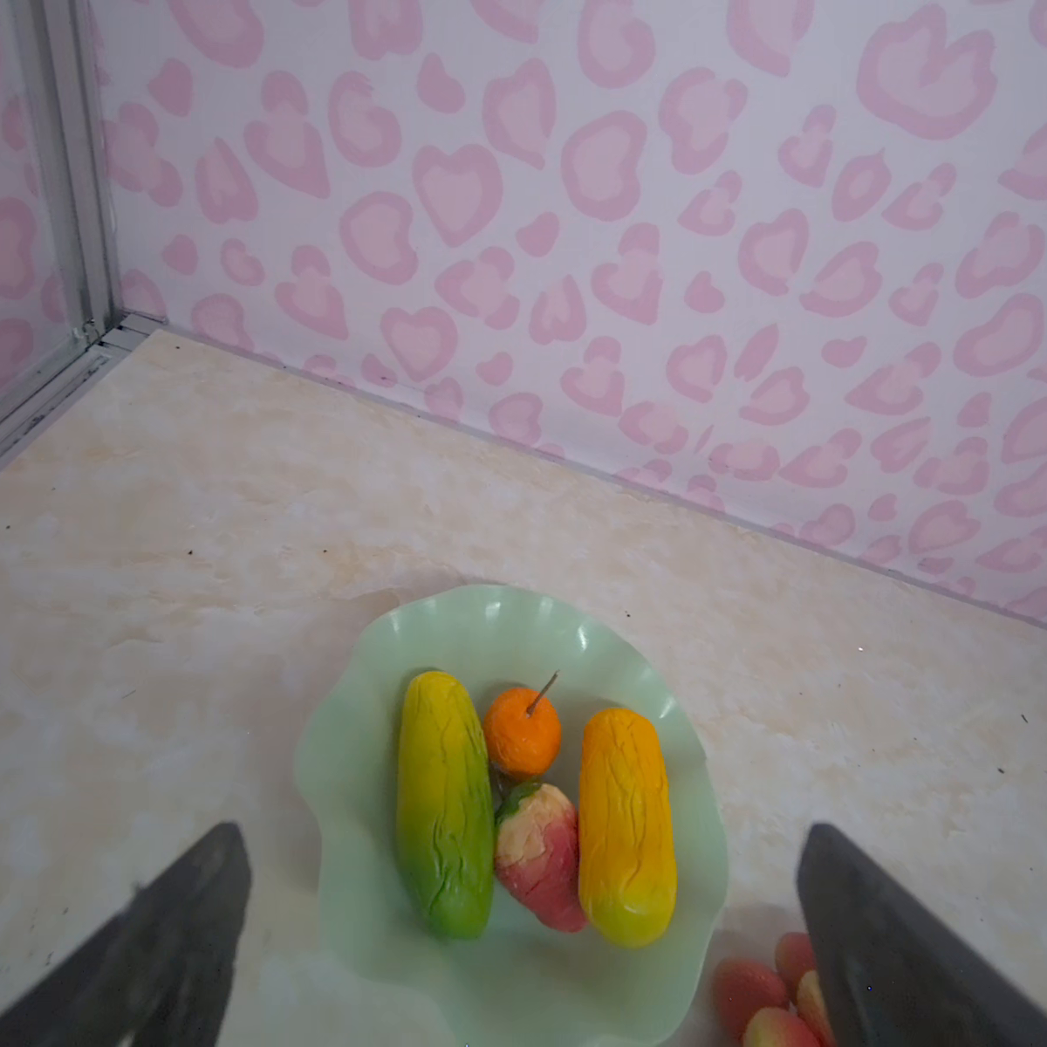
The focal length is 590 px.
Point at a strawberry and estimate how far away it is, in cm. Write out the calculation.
Pixel: (541, 862)
Endpoints: (495, 863), (580, 856)
Apparent span = sqrt((580 - 495)^2 + (863 - 856)^2) = 85 px
True span ≈ 4.3 cm
Depth = focal length * true span / apparent span = 590 * 4.3 / 85 = 29.8 cm
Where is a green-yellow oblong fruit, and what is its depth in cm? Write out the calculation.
Pixel: (444, 807)
Endpoints: (395, 803), (493, 805)
Apparent span = sqrt((493 - 395)^2 + (805 - 803)^2) = 98 px
True span ≈ 5.0 cm
Depth = focal length * true span / apparent span = 590 * 5.0 / 98 = 30.1 cm
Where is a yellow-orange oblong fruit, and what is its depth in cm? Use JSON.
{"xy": [625, 825], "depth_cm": 29.8}
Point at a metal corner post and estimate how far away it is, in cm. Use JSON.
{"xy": [75, 163], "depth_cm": 46.6}
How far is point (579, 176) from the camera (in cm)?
47.6
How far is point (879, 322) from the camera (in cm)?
53.2
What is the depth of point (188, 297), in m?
0.56
